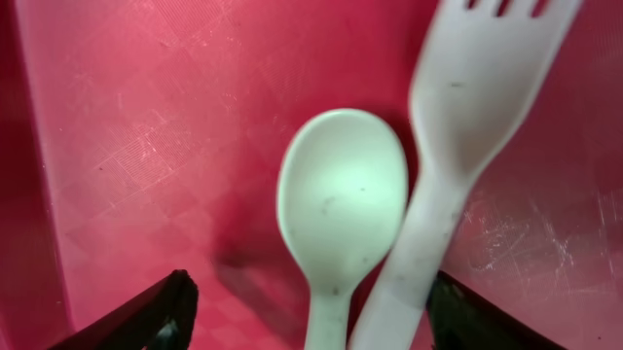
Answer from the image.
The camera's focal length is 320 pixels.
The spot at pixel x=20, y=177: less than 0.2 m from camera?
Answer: Yes
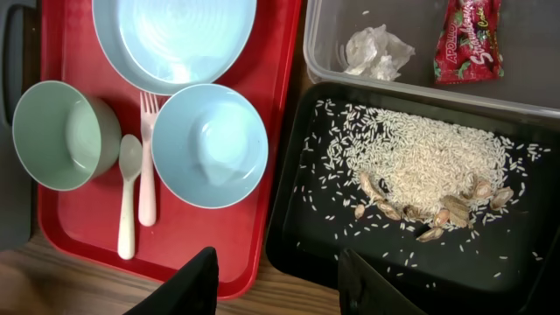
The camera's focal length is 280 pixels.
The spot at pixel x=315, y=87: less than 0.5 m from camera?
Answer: Yes
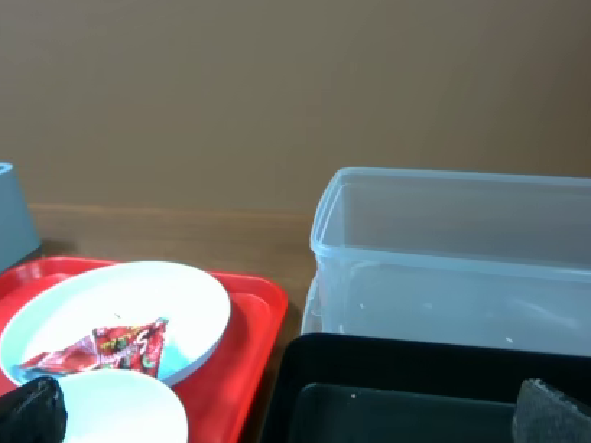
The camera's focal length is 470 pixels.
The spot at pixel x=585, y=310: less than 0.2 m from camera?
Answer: No
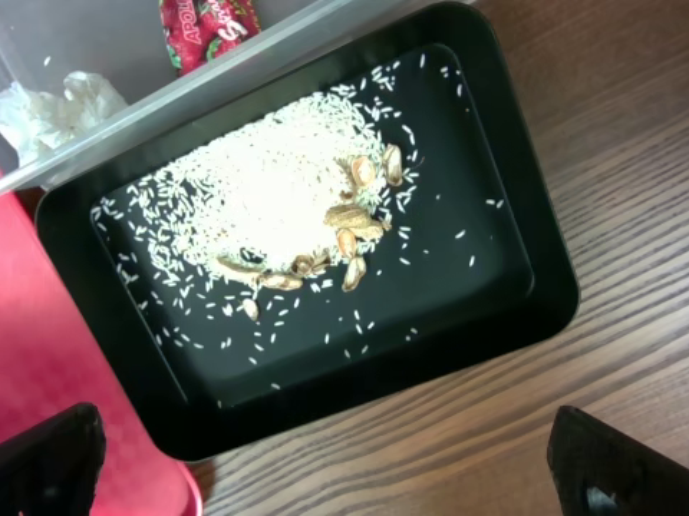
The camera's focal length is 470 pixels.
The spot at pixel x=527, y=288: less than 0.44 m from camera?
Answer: Yes
